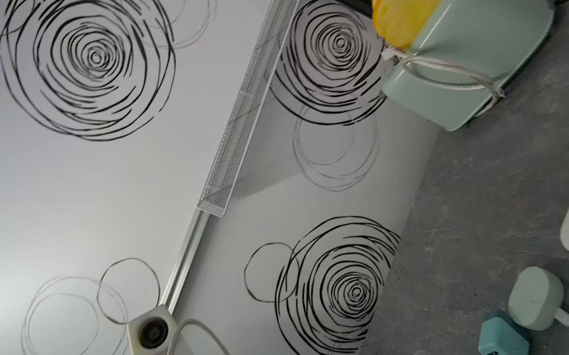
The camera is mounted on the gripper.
- So how much further back is pixel (x=542, y=242) than pixel (x=557, y=293), then in cm?
- roughly 5.2 cm
- Tell me if pixel (x=501, y=3) is nearer to the camera than 20 cm. (yes/no)
- no
- Compute the depth of pixel (x=270, y=103) in camera coordinates. Give it in cm.
- roughly 73.2 cm
- For this image, determine the depth of pixel (x=116, y=49). Give it in cm.
- roughly 68.8 cm
- How distant is pixel (x=542, y=242) from pixel (x=557, y=293) in cm?
- roughly 6.9 cm
